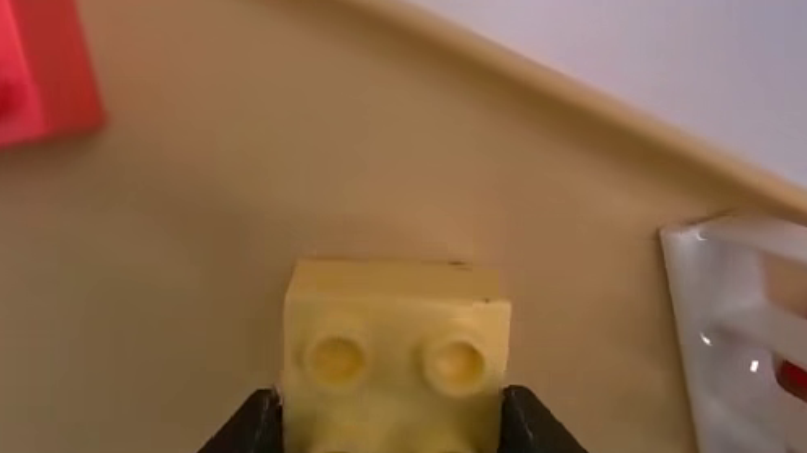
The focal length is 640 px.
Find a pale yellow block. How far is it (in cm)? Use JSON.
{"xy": [395, 351], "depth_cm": 9.1}
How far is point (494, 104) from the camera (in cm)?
10.4
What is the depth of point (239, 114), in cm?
10.4
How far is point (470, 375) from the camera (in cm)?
9.1
